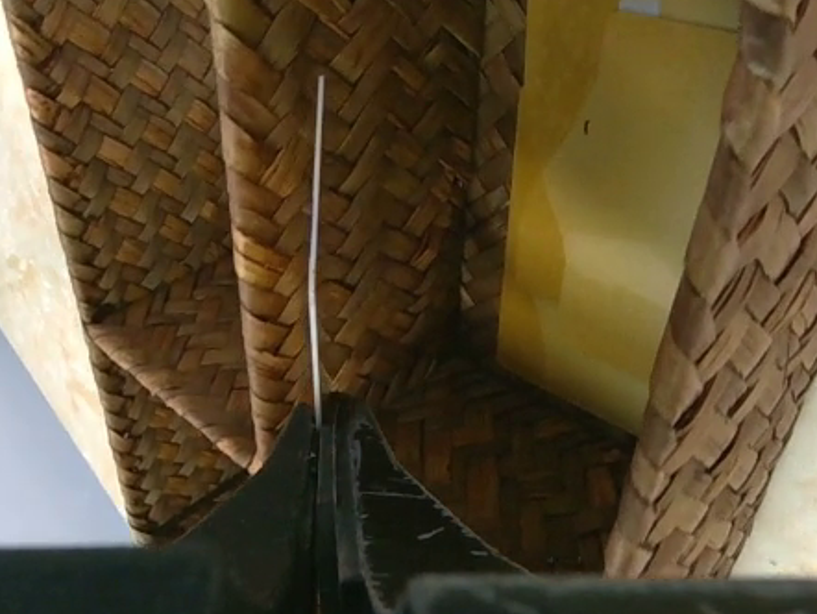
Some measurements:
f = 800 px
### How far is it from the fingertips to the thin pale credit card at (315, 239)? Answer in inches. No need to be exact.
Something like 2 in.

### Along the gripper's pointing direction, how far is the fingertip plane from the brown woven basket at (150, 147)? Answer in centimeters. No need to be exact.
12 cm along the approach axis.

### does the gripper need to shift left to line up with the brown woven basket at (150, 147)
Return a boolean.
true

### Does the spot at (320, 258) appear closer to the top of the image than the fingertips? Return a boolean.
True.

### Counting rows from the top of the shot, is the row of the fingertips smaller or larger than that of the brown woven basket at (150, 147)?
The row number is larger for the fingertips.

